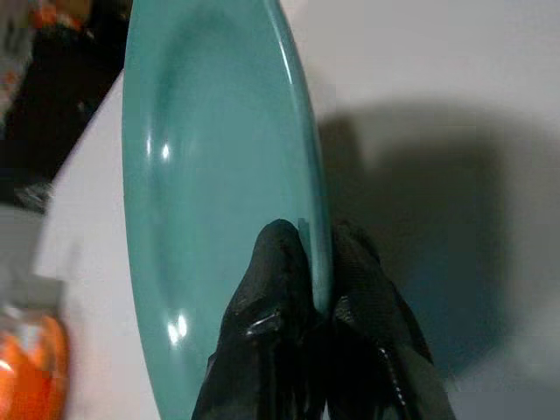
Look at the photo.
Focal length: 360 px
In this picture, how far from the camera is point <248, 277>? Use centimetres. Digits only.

7.0

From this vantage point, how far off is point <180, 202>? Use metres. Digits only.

0.206

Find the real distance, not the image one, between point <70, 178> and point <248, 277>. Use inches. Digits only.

34.3

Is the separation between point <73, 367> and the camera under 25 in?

yes

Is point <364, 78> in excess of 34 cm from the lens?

no

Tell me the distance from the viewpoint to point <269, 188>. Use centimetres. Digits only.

12.2

